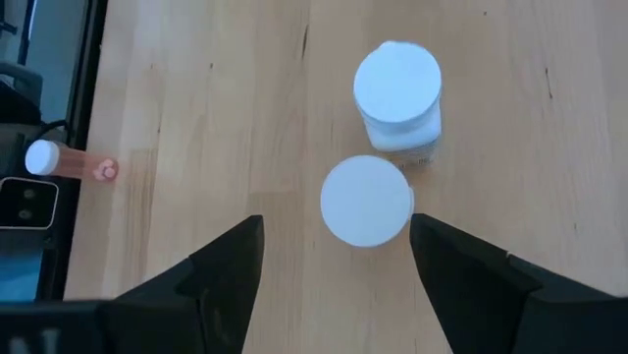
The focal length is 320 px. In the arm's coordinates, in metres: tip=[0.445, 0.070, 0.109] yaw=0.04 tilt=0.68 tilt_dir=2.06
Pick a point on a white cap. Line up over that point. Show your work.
White cap: pixel (367, 196)
Going straight down, the gripper lands at: (368, 237)
Error right in the picture ≈ 0.001 m
Error up in the picture ≈ 0.019 m
Picture right, in the arm's axes = (cos(yaw), sin(yaw)) = (cos(0.04), sin(0.04)) = (0.999, 0.040)
Picture up, in the arm's axes = (-sin(yaw), cos(yaw)) = (-0.040, 0.999)
Move = error right × picture right + error up × picture up = 0.001 × (0.999, 0.040) + 0.019 × (-0.040, 0.999) = (0.000, 0.019) m
New position = tip + move = (0.445, 0.070) + (0.000, 0.019) = (0.445, 0.089) m
Distance to move = √(0.000² + 0.019²) = 0.019 m
Lined up before the move (within 0.02 m)? 0.019 < 0.02, so yes
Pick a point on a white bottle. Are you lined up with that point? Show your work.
White bottle: pixel (397, 84)
Going straight down, the gripper lands at: (368, 237)
Error right in the picture ≈ 0.020 m
Error up in the picture ≈ 0.065 m
Picture right, in the arm's axes = (cos(yaw), sin(yaw)) = (cos(0.04), sin(0.04)) = (0.999, 0.040)
Picture up, in the arm's axes = (-sin(yaw), cos(yaw)) = (-0.040, 0.999)
Move = error right × picture right + error up × picture up = 0.020 × (0.999, 0.040) + 0.065 × (-0.040, 0.999) = (0.017, 0.066) m
New position = tip + move = (0.445, 0.070) + (0.017, 0.066) = (0.462, 0.136) m
Distance to move = √(0.017² + 0.066²) = 0.068 m
Lined up (within 0.02 m)? 0.068 ≥ 0.02, so no
